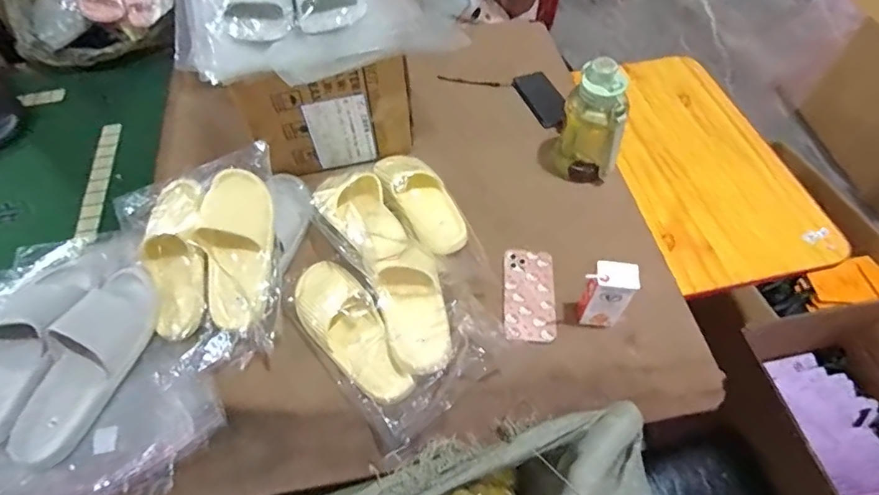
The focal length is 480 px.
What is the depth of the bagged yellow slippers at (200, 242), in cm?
77.9
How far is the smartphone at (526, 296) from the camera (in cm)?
79.4
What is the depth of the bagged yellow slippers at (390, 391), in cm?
72.2
